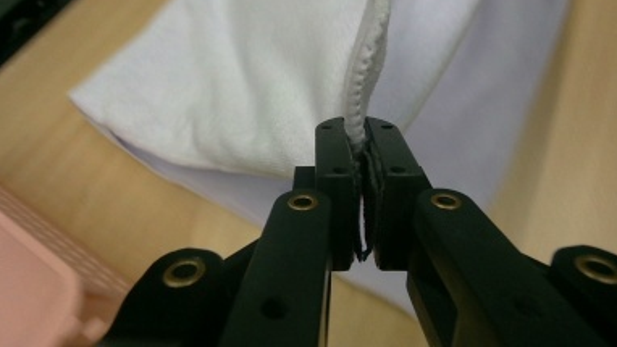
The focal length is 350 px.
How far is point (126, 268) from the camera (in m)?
0.245
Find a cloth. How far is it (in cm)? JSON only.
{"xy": [454, 92], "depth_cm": 26.1}
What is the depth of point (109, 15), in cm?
41.1
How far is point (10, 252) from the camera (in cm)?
27.4
